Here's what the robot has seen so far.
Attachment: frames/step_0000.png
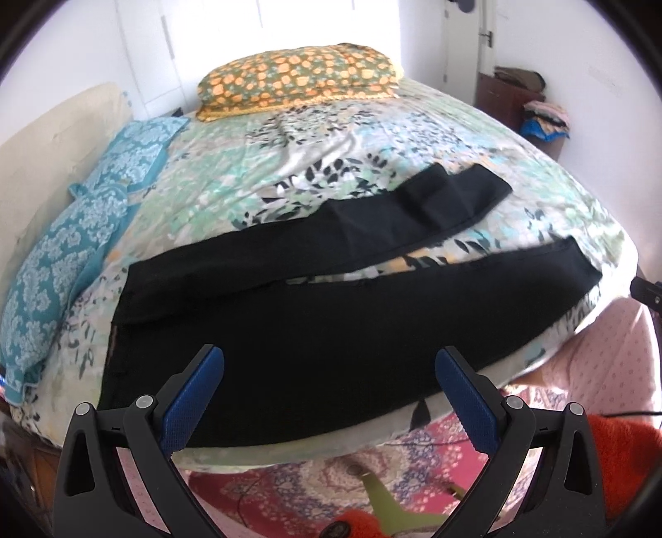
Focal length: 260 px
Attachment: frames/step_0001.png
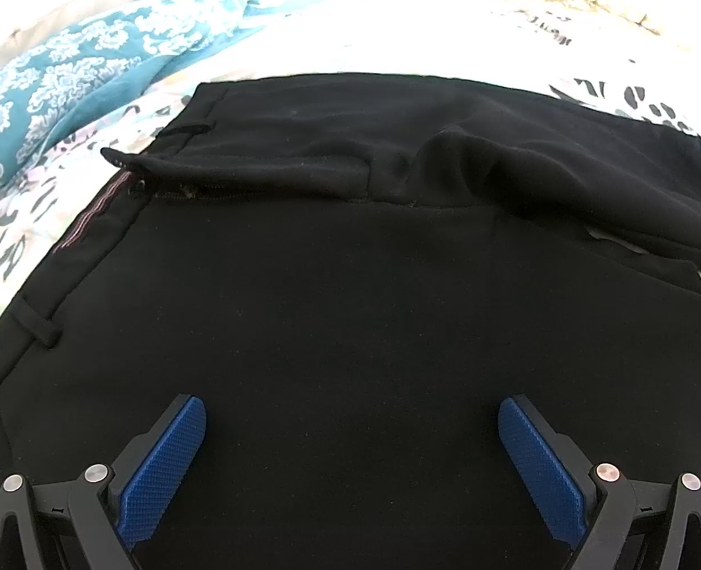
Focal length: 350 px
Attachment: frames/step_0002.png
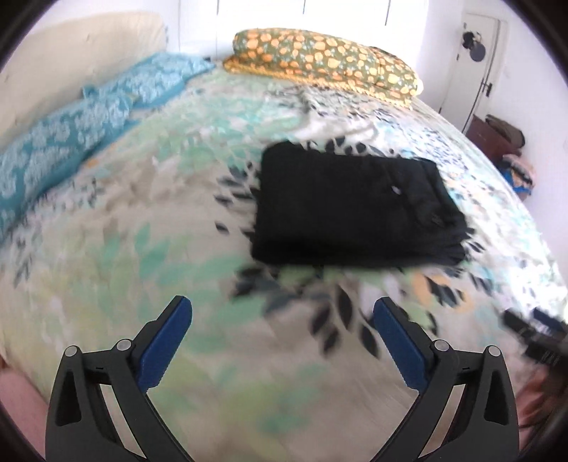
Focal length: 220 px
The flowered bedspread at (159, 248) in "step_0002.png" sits 238 mm from the camera.
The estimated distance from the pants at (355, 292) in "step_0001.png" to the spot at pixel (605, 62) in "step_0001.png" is 570 mm.
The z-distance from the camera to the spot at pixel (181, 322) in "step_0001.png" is 115 mm.
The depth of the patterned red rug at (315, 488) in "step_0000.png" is 500 mm.
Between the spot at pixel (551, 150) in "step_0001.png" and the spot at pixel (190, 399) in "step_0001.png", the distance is 175 mm.
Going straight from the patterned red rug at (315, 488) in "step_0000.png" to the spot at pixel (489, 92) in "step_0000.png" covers 2593 mm.
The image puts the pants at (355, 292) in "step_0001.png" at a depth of 115 mm.
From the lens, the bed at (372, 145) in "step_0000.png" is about 638 mm away.
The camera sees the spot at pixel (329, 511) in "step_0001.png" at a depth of 82 mm.
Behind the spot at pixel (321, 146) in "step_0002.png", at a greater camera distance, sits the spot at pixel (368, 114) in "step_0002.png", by 179 mm.
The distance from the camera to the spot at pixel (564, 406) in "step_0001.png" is 92 mm.
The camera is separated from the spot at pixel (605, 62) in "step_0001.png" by 342 mm.
